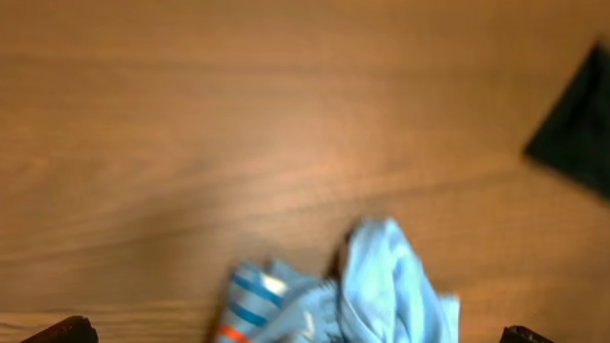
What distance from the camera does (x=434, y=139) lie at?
42.0 centimetres

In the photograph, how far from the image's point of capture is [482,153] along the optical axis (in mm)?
429

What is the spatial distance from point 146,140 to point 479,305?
34.9cm

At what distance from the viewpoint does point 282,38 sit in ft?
1.321

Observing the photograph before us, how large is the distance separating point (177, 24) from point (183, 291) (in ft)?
0.779

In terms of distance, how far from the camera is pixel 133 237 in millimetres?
351

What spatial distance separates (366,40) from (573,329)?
0.359m

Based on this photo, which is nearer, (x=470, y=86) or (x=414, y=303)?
(x=414, y=303)

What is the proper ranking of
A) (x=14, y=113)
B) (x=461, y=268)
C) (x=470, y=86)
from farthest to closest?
1. (x=470, y=86)
2. (x=461, y=268)
3. (x=14, y=113)

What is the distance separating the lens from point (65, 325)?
0.275 ft

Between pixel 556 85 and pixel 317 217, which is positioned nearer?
pixel 317 217

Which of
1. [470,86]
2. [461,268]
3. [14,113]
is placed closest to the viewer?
[14,113]

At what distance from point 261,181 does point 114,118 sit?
0.137m

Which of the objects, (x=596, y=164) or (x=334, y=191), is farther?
(x=596, y=164)

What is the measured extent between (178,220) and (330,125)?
0.534 ft

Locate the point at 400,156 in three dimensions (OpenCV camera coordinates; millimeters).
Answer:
(92, -14, 411)

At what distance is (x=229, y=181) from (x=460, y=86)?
252 mm

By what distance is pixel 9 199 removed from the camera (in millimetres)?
336

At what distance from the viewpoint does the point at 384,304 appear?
1.120ft

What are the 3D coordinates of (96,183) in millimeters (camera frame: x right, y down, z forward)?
(-176, 10, 351)

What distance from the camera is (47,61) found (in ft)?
1.171

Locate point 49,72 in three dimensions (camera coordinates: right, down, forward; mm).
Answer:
(-216, -84, 356)

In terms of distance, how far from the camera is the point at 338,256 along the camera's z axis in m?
0.385
